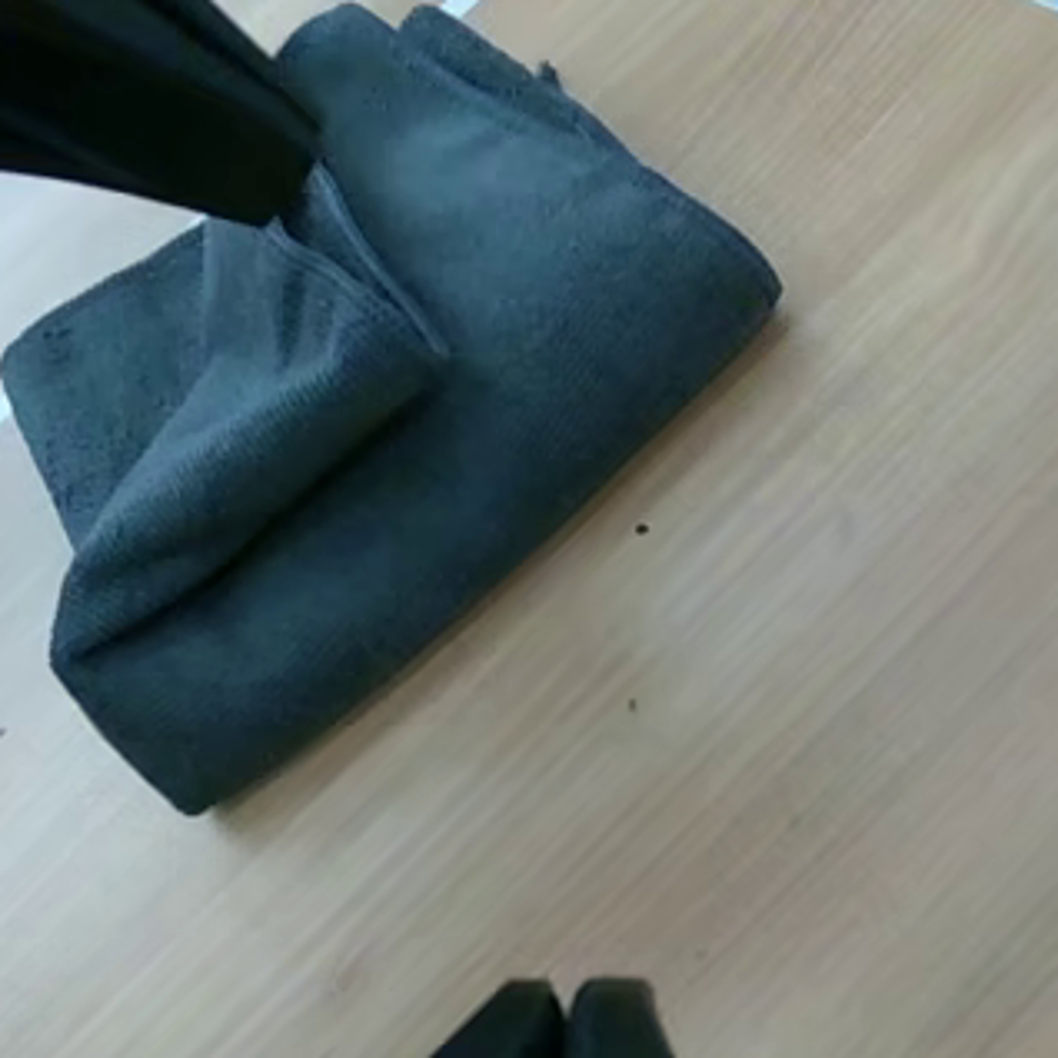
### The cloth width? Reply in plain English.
I'd estimate 20.5 centimetres.

